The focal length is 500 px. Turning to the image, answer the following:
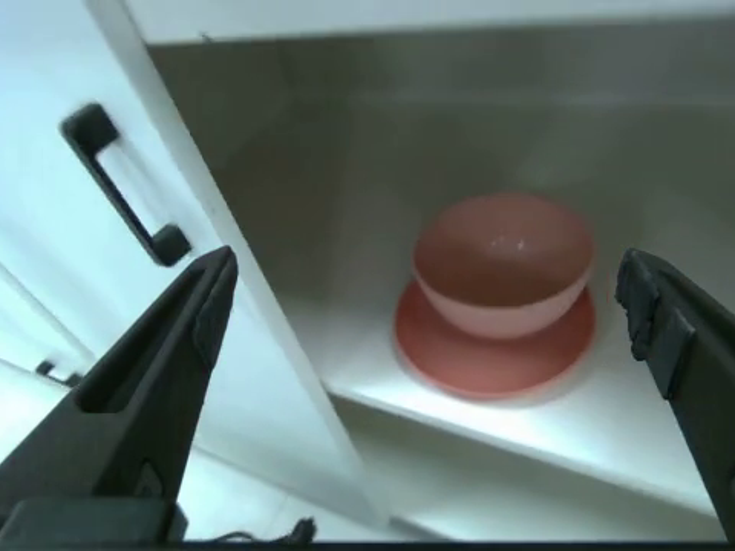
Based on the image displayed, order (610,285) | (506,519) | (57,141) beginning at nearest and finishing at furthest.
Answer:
(57,141) < (610,285) < (506,519)

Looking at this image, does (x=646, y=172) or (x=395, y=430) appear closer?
(x=646, y=172)

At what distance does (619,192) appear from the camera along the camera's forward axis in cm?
47.2

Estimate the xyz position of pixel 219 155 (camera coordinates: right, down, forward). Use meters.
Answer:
(-0.209, -0.170, 0.723)

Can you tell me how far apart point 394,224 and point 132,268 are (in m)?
0.260

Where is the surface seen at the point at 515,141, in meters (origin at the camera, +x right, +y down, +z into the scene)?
(0.173, -0.156, 0.574)

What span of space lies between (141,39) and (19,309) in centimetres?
52.5

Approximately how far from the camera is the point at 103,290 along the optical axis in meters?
0.422

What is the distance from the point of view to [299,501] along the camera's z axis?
77.0cm

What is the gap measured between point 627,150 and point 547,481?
382 millimetres

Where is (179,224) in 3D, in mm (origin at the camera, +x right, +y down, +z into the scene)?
(-106, -29, 290)

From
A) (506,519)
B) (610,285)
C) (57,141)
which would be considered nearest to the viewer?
(57,141)

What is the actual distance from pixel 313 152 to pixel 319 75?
0.158 metres

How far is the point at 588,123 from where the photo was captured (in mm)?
561

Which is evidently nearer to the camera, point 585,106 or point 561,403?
point 561,403

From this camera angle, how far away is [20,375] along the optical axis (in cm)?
115.9

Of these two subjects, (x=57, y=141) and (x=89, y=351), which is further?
(x=89, y=351)

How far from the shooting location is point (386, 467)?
64.1 centimetres

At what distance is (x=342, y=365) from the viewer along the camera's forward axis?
1.394 feet

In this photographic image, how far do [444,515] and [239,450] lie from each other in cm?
26.1

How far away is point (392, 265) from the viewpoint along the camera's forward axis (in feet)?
1.593

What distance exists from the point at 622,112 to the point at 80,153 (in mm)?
547

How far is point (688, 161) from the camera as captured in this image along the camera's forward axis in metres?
0.474
